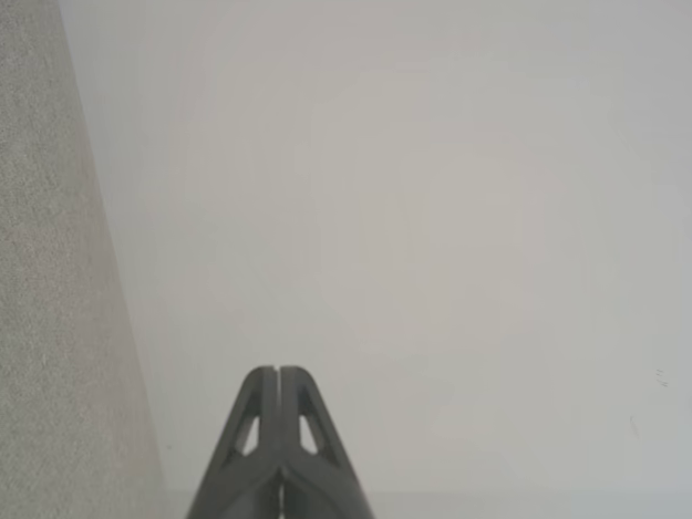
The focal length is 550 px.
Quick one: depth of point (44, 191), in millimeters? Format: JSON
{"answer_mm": 265}
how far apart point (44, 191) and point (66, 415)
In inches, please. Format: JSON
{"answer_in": 5}
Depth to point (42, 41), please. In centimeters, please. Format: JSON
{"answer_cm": 28}
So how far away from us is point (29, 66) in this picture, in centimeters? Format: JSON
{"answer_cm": 26}
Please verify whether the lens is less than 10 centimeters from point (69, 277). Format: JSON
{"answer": false}
